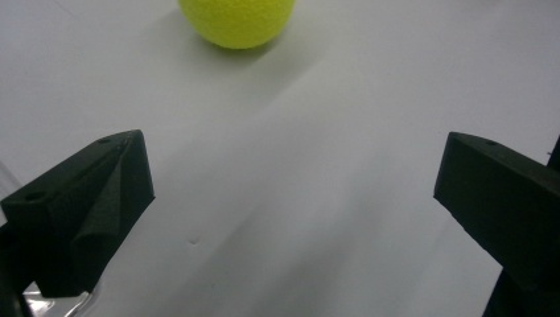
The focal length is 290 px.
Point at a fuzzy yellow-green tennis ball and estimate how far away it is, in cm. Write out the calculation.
Position in the image: (238, 23)
Endpoints: (192, 24), (284, 24)
Size in the image = 284 - 192 = 92 px
Physical size ≈ 5.0 cm
Distance from the camera = focal length * physical size / size in the image = 290 * 5.0 / 92 = 15.8 cm
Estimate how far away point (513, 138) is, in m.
0.165
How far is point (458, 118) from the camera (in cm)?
16.9
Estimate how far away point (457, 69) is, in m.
0.188
